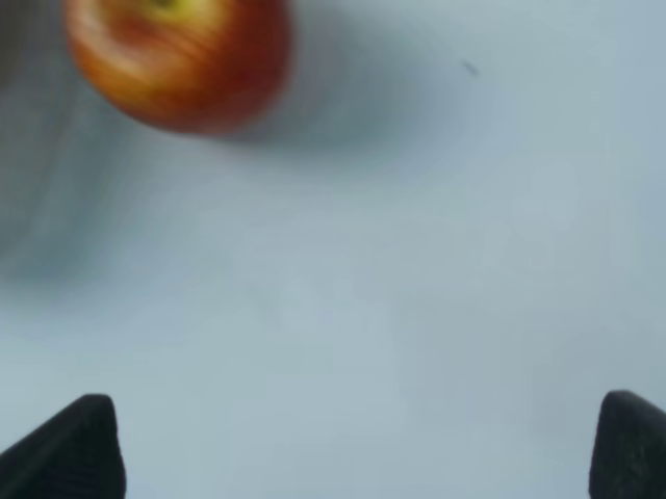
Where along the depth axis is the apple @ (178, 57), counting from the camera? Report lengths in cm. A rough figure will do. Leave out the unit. 20
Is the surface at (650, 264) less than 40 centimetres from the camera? yes
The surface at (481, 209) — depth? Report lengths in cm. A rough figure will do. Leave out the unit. 27
